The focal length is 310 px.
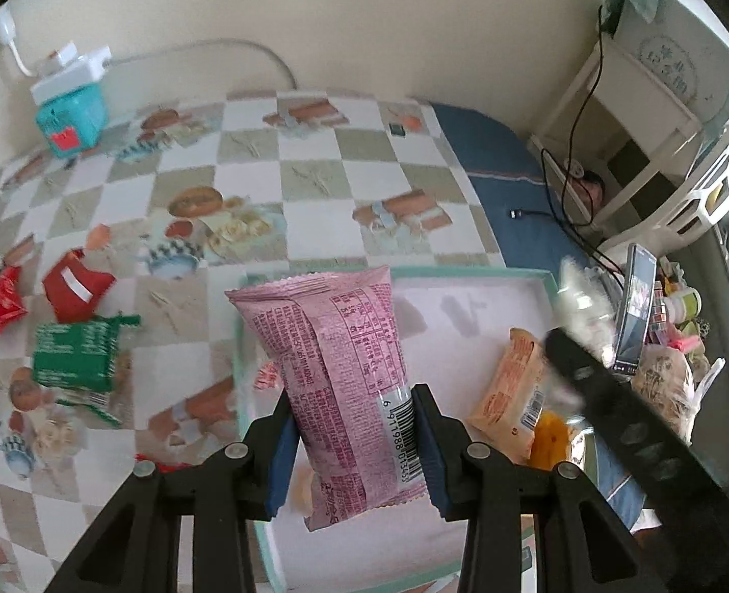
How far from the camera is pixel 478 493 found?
0.06 m

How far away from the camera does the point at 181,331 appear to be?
20.2 centimetres

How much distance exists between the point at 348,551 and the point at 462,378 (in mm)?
160

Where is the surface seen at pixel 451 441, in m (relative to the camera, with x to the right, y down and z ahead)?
(0.026, 0.041, 0.081)

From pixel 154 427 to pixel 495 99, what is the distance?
632 mm

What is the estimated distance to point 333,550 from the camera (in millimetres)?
162

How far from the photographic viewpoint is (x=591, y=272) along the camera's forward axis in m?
0.35

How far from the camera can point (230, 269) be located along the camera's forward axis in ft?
0.76

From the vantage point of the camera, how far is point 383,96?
375mm

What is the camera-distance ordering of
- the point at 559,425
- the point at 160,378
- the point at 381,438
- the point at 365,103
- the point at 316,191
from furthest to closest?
the point at 365,103 > the point at 316,191 > the point at 559,425 > the point at 160,378 > the point at 381,438

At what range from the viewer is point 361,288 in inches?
4.21

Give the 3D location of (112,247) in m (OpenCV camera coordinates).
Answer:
(-0.224, -0.048, 0.211)

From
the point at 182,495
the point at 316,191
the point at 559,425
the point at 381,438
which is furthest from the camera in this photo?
the point at 316,191

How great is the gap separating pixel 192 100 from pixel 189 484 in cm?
43.3

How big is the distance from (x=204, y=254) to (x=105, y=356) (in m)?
0.12

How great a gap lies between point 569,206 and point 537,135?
0.556ft

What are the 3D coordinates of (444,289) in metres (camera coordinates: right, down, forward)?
(0.070, -0.006, 0.271)

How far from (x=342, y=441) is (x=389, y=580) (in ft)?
0.58

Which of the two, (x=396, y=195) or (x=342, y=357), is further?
(x=396, y=195)

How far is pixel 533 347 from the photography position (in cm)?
23.2

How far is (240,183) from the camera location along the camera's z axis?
0.883 ft

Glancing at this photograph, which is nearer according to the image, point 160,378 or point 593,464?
point 160,378
